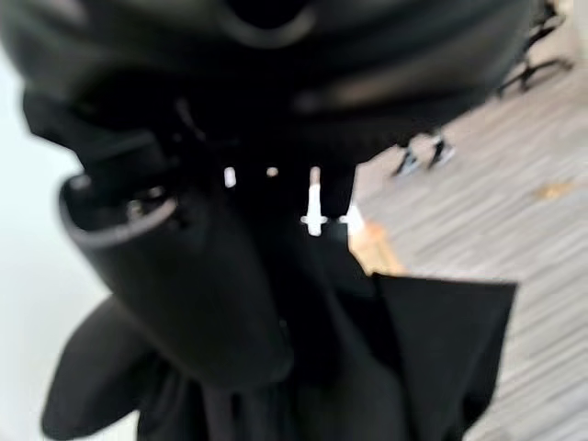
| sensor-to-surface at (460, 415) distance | 7.5 centimeters |
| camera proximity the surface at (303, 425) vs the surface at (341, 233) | the surface at (303, 425) |
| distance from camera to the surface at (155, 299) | 6.0 centimeters |
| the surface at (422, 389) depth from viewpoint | 7.1 centimeters |
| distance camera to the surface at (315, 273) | 7.9 centimeters |
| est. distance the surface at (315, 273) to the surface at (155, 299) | 4.1 centimeters |
